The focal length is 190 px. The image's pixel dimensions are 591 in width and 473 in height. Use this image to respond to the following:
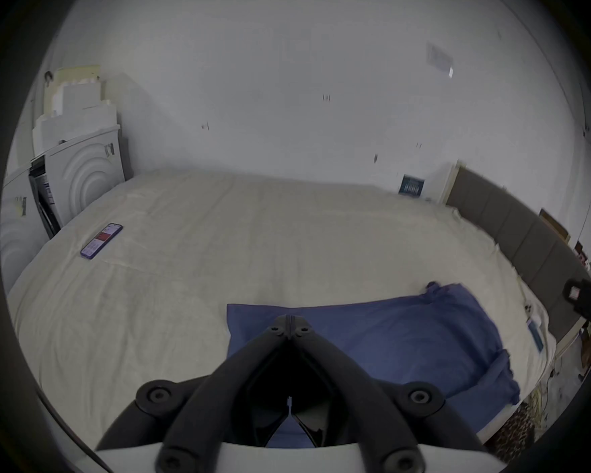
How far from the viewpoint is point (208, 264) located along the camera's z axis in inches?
15.65

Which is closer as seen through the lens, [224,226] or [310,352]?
[310,352]

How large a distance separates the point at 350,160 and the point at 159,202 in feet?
3.192

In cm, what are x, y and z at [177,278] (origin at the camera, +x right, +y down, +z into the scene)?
(-25.1, 9.0, 34.9)

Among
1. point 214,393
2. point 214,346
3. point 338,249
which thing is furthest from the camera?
point 338,249

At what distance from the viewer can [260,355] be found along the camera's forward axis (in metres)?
0.070

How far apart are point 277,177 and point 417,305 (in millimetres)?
921

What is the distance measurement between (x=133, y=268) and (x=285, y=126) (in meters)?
0.922

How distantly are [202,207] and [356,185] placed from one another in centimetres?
81.4

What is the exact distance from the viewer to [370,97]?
2.585 ft

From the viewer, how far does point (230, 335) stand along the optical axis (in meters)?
0.277

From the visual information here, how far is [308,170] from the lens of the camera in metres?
1.033

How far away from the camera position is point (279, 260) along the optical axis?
0.442m

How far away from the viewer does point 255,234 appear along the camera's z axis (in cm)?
51.5

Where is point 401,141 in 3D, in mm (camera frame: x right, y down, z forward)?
(622, -554, 918)

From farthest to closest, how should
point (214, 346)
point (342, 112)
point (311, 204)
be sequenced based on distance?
point (342, 112) → point (311, 204) → point (214, 346)

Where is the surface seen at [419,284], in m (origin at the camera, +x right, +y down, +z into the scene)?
(0.324, 0.125, 0.423)

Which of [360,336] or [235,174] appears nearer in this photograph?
[360,336]

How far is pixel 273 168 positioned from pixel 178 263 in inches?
31.30

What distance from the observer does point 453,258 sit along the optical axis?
0.526m

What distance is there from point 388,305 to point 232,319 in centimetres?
31.6

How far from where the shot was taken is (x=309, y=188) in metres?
0.877
